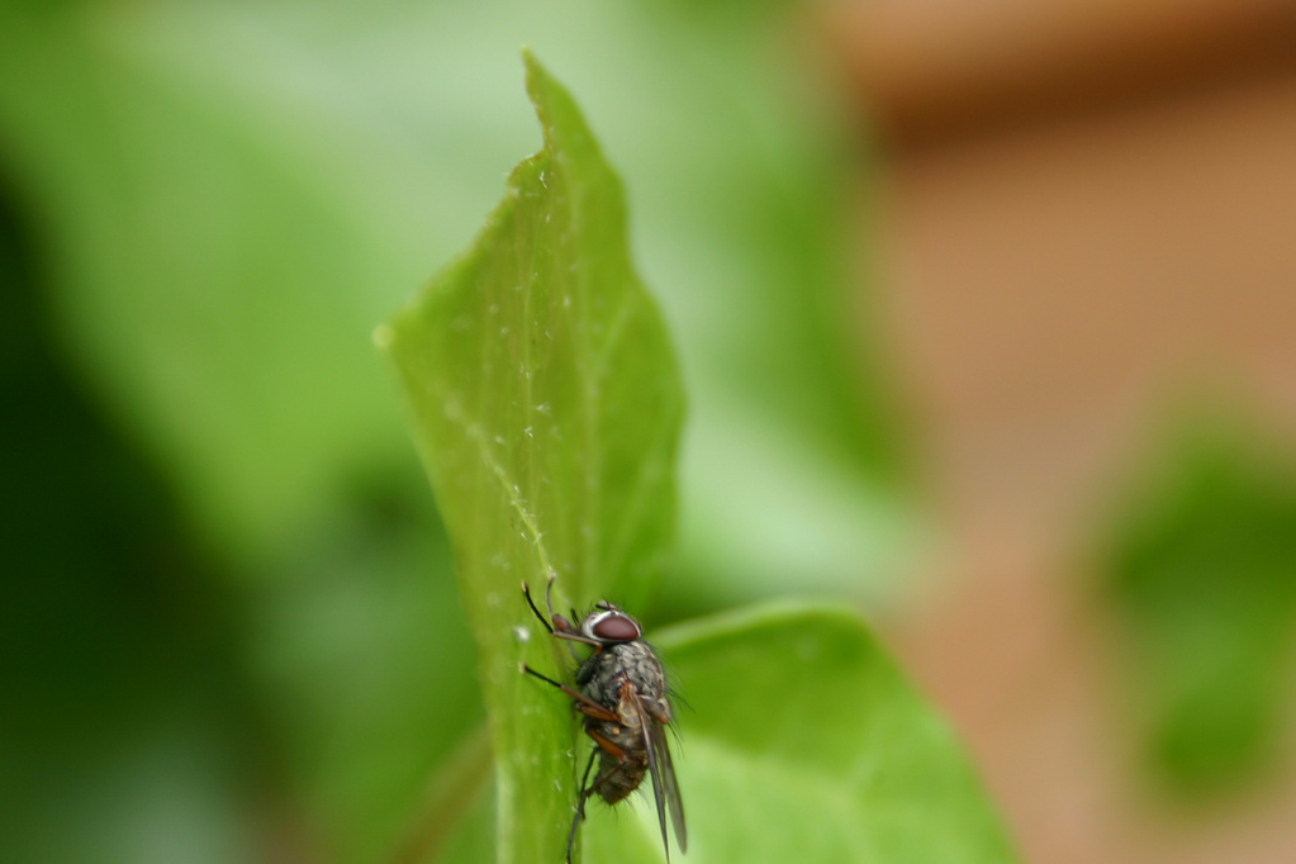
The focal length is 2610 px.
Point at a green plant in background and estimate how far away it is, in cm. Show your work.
Position in the image: (1224, 593)
Edge pixels: (1196, 798), (1249, 412)
Size in the image = sqrt((1249 - 1196)**2 + (798 - 412)**2) = 390 px
Physical size ~ 2.3 cm
Depth = focal length * physical size / size in the image = 2610 * 2.3 / 390 = 15.4 cm
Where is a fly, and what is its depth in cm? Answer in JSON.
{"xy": [617, 712], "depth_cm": 6.9}
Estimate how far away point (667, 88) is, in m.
0.137
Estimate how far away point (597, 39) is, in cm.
13.6
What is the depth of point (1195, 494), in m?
0.153
